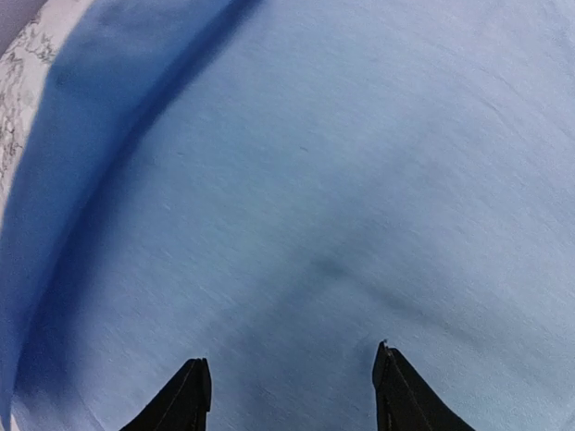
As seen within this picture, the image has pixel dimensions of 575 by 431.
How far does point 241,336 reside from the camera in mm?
124

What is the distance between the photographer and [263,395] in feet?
0.383

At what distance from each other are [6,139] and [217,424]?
0.278m

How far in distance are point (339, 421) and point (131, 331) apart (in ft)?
0.339

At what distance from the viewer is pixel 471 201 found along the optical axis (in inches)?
4.54

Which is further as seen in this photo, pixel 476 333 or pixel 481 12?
pixel 481 12

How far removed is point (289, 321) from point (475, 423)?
92mm

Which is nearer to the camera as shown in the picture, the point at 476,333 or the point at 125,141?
the point at 476,333

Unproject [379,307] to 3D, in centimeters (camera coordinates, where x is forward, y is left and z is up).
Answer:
(11.5, -3.5, -3.5)

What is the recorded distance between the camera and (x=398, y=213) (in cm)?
12.1

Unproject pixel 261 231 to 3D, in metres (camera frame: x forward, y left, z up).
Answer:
(0.131, 0.011, -0.007)

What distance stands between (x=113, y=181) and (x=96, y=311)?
7.0 cm

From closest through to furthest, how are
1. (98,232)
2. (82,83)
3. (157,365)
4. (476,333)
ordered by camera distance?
(476,333)
(157,365)
(98,232)
(82,83)

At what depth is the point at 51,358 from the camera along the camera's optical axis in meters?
0.143

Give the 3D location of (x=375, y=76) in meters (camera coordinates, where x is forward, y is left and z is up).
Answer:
(0.135, -0.041, 0.064)

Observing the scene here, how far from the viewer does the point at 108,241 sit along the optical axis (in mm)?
147

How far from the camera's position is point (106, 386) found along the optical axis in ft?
0.433

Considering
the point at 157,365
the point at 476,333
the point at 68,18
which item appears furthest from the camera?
the point at 68,18

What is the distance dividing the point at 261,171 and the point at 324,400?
0.326 feet

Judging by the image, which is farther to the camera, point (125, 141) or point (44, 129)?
point (44, 129)

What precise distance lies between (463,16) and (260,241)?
0.160 meters

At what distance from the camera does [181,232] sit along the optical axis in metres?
0.139

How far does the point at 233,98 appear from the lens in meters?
0.148
